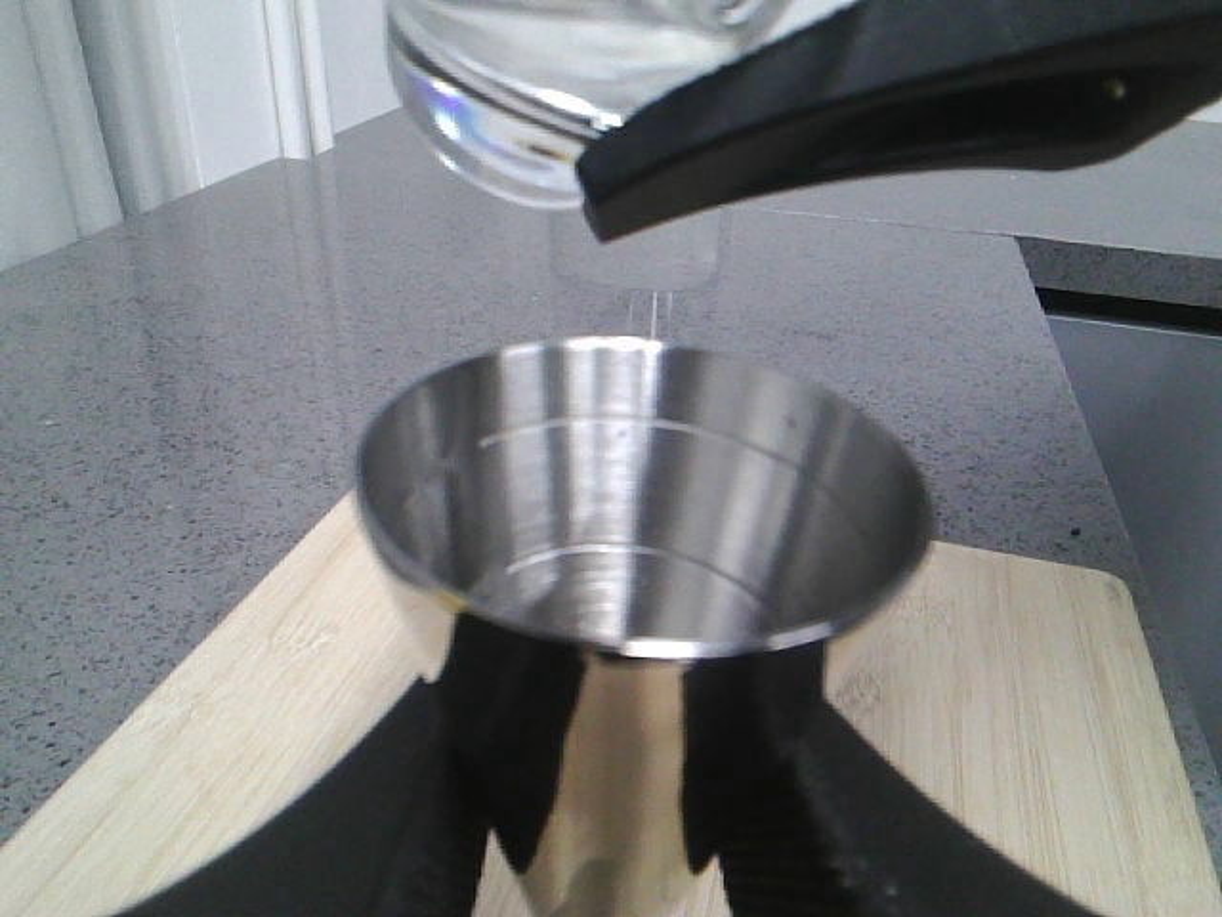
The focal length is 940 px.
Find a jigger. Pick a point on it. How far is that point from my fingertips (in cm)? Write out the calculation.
Where the fingertips would meet: at (608, 687), depth ≈ 11.6 cm
Jigger: at (638, 526), depth ≈ 10.0 cm
Ahead = object depth − fingertip depth = 10.0 − 11.6 = -1.6 cm
Right of the fingertips ≈ 0.3 cm
Down from the fingertips ≈ -2.2 cm
Straight-line distance = √(ahead² + right² + down²) = √((-1.6)² + 0.3² + (-2.2)²) = 2.7 cm
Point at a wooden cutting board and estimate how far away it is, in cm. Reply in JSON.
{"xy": [1003, 686], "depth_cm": 28.1}
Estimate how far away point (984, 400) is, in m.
0.49
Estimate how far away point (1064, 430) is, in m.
0.46
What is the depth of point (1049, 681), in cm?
28.4
